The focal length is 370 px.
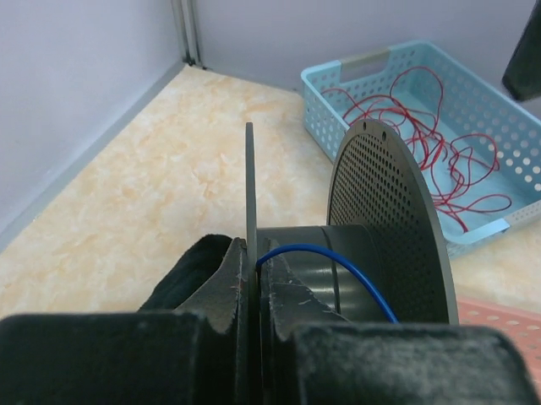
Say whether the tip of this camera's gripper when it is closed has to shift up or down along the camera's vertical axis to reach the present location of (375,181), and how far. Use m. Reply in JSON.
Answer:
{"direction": "up", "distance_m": 0.029}

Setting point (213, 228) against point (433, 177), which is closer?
point (213, 228)

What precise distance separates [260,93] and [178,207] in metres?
0.255

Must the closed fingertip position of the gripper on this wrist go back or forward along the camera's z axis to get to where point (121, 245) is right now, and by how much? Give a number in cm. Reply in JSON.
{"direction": "forward", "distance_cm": 26.5}

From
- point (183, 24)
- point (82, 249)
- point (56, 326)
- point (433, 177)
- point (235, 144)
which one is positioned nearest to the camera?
point (56, 326)

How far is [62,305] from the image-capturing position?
1.212 feet

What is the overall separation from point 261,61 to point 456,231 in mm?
439

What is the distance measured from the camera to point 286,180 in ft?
1.575

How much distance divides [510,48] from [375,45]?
0.582 feet

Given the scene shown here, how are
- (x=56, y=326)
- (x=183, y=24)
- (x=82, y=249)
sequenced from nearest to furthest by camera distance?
(x=56, y=326)
(x=82, y=249)
(x=183, y=24)

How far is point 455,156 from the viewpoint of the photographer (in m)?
0.503

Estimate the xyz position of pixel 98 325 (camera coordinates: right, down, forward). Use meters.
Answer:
(-0.015, 0.011, 0.032)

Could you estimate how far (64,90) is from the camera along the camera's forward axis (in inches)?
18.32

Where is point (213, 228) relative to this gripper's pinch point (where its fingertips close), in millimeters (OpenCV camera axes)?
(-63, 11, 282)

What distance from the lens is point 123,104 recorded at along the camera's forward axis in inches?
22.43

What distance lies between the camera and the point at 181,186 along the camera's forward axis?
47.0 cm

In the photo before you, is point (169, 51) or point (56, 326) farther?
point (169, 51)

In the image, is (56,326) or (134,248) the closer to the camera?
(56,326)

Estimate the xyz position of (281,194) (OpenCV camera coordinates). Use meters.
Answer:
(0.014, -0.010, 0.465)

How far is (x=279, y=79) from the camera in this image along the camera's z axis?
0.674m

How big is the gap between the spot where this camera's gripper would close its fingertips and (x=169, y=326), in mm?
117

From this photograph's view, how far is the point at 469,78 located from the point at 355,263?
43.2 cm

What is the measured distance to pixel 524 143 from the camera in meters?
0.447

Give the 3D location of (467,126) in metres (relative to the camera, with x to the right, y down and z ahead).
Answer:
(0.273, -0.105, 0.511)

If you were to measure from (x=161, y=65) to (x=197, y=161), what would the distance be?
248 mm

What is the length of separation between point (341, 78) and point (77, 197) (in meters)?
0.387

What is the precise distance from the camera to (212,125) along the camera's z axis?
0.543 m
